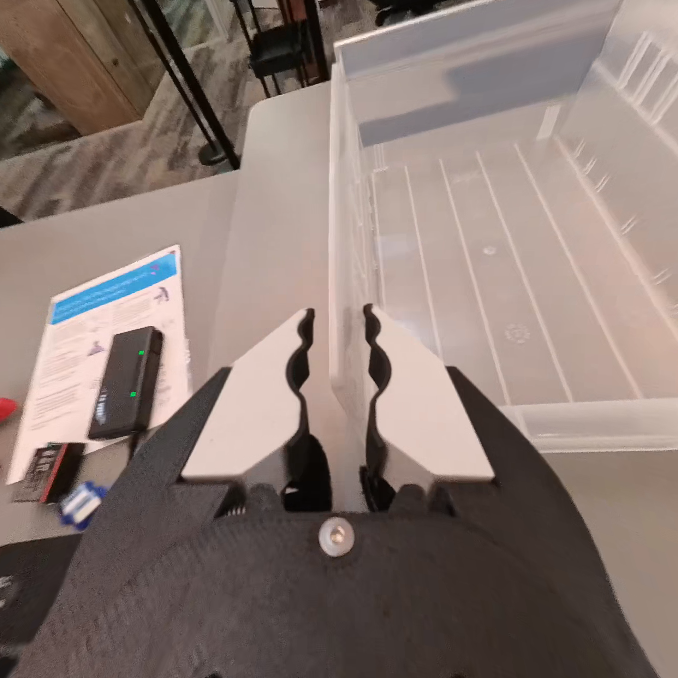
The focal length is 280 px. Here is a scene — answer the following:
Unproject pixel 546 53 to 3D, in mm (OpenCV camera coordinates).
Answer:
(159, -220, 219)

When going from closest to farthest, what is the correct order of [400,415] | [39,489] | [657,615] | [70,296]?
[400,415], [657,615], [39,489], [70,296]

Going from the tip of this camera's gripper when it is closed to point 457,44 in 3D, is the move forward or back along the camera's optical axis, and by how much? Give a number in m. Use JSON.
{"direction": "forward", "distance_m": 0.063}

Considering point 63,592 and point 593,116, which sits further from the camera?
point 593,116

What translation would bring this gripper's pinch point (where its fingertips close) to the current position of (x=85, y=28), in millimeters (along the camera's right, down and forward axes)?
(-1751, -2131, 1816)

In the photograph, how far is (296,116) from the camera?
0.390 m

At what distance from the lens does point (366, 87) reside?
237 mm

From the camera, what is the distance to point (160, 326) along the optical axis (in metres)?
0.376

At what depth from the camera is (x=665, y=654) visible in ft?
0.397

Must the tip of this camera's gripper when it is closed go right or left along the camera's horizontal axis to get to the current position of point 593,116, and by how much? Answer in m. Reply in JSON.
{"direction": "right", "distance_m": 0.202}

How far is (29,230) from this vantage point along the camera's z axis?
1.838 ft

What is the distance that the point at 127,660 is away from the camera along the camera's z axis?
1.47 inches

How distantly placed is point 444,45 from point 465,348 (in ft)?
0.751

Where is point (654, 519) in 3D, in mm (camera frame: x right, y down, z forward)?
(156, 89, 140)

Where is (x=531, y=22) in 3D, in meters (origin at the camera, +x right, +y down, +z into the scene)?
(0.138, -0.227, 0.204)

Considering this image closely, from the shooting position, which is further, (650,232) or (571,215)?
(571,215)

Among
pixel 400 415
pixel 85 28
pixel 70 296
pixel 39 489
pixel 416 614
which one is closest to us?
pixel 416 614

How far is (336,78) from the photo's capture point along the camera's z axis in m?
0.200

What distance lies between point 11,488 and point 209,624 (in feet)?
1.489

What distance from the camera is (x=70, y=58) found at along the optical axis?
1.996 metres

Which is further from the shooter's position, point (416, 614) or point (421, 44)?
point (421, 44)

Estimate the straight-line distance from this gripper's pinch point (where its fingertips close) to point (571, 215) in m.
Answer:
0.217

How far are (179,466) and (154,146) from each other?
2.850m

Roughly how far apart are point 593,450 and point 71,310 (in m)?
0.614

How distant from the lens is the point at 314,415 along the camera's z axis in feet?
0.652

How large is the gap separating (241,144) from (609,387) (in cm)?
229.6

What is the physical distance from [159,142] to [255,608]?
2910 millimetres
